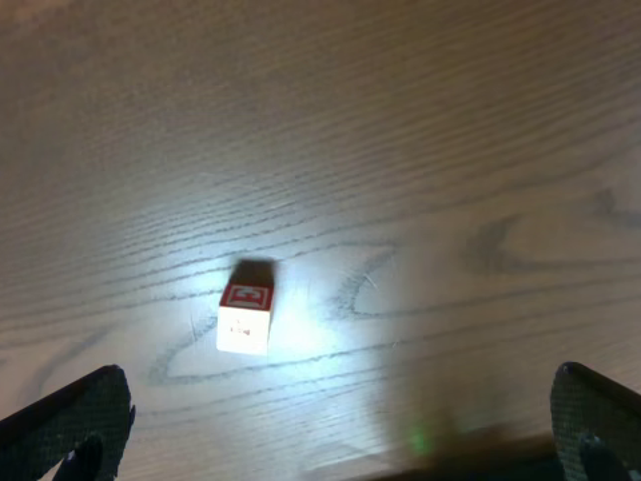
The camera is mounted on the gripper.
(1) If we only count the gripper's forward direction, how far is the block near <247, 299> from the fingertips?
a: 5.8 inches b: 3.3 inches
Solution: a
(2) In this picture, the block near <247, 299> is left of the gripper or right?
a: right b: left
Solution: b
